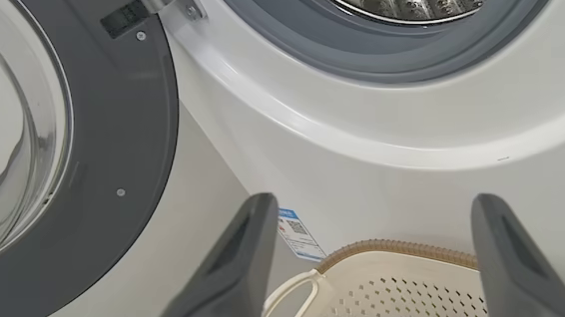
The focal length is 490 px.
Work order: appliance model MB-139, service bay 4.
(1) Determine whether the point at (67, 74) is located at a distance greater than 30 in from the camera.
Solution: no
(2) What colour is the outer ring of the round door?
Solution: Dark grey.
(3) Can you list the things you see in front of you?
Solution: I see a washing machine with its round door open, a perforated basket, a label with a QR code, and two gripper fingers.
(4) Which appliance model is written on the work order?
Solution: The appliance model on the work order is MB-139.
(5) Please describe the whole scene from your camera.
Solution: I'm close to the front of a white front-loading machine, with its round door swung open on the left and part of the metal drum showing at the top. A light-coloured basket with small holes and a brown rim sits at the bottom, between my gripper fingers. A small blue and white label is visible near the middle.
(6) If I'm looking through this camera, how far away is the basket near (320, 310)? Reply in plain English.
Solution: The camera's distance to the basket near (320, 310) comes out to 18.6 in.
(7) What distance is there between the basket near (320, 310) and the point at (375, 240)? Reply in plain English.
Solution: Going straight from the basket near (320, 310) to the point at (375, 240) covers 3.3 in.
